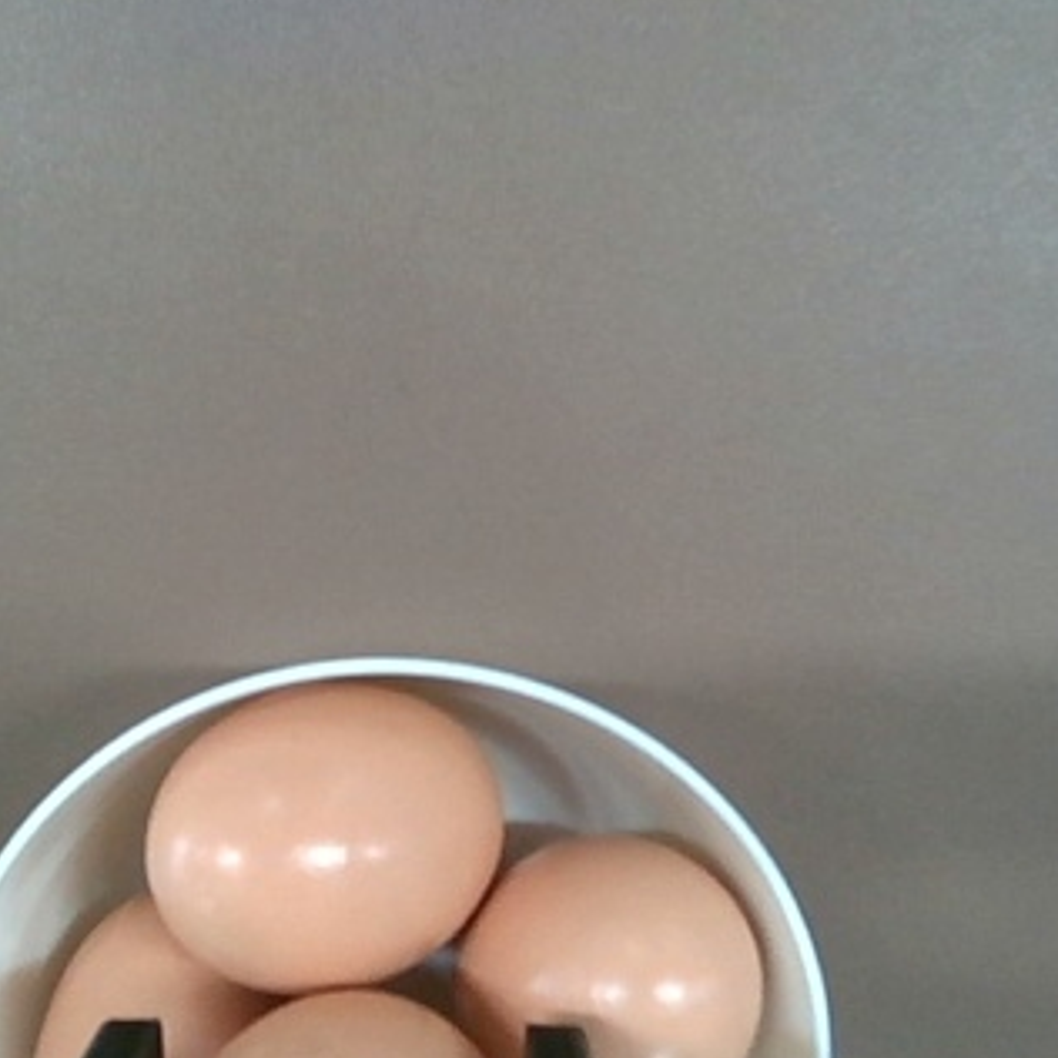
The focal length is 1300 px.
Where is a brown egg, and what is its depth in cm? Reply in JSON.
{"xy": [607, 935], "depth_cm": 17.7}
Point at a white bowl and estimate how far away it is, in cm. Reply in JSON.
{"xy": [577, 768], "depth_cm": 20.1}
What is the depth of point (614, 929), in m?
0.178
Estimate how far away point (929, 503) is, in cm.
20.7
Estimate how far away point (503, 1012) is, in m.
0.175
